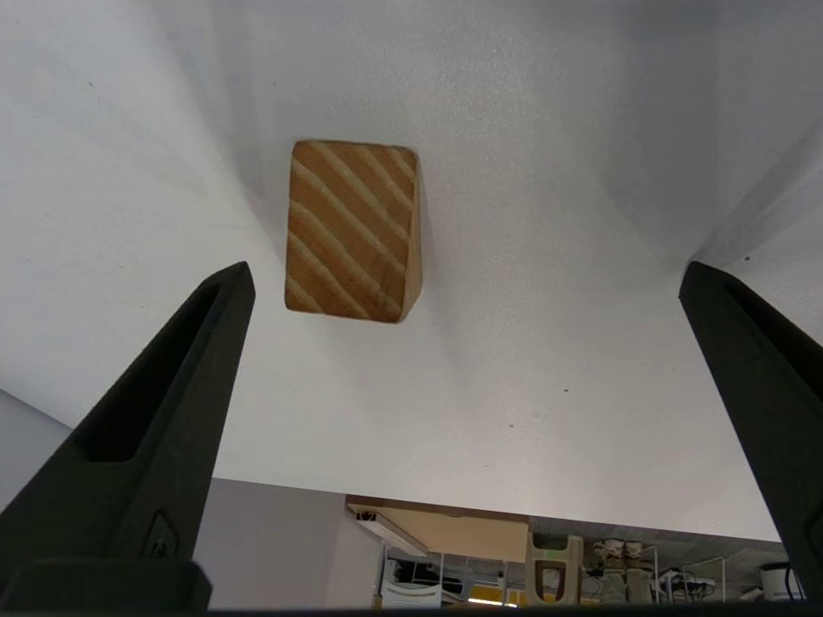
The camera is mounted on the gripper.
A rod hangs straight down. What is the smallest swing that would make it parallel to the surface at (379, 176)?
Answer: about 46 degrees
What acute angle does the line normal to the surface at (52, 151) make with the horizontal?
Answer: about 90 degrees
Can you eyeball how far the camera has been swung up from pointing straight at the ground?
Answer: about 58 degrees
